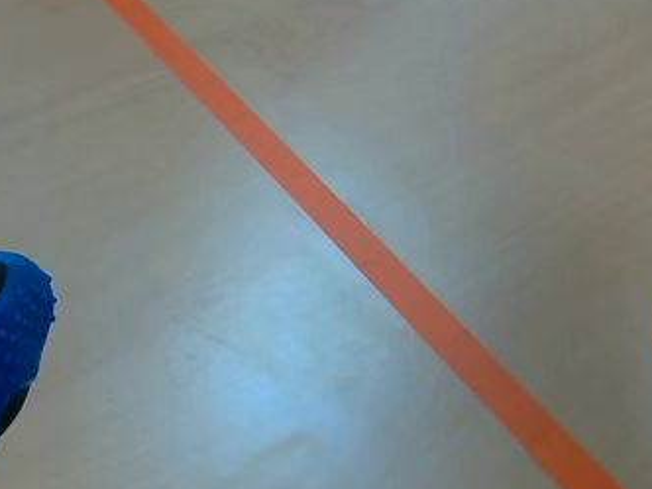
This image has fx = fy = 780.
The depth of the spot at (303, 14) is 18.6 inches.
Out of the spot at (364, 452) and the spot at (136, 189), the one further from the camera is the spot at (136, 189).
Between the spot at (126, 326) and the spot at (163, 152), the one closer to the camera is the spot at (126, 326).
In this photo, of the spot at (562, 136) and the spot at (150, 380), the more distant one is the spot at (562, 136).
